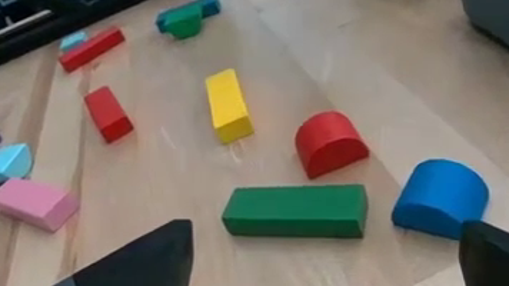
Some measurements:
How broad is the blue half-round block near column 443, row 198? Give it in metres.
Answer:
That'd be about 0.036 metres.
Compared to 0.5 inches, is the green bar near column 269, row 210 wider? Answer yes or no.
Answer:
yes
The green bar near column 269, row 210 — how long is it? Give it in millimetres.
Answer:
Around 75 millimetres, longest side.
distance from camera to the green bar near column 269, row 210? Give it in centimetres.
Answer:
It's about 23.8 centimetres away.
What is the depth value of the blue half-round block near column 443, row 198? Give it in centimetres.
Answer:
About 20.2 centimetres.
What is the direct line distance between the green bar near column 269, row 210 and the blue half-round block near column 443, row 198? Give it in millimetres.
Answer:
About 86 millimetres.
